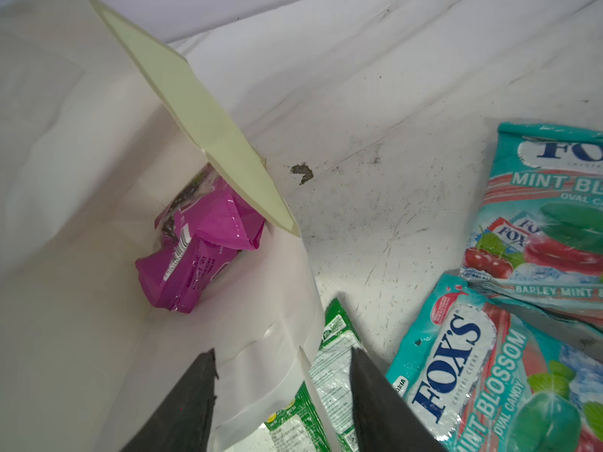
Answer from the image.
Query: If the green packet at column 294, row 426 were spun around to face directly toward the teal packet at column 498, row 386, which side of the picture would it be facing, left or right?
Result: right
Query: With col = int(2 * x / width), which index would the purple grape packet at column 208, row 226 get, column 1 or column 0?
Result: column 0
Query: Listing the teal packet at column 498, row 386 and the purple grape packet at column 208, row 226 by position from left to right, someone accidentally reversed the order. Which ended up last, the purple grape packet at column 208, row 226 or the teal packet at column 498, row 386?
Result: the purple grape packet
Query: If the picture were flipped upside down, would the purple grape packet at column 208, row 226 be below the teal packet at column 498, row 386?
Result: yes
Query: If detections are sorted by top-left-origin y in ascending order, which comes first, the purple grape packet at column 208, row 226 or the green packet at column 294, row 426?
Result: the purple grape packet
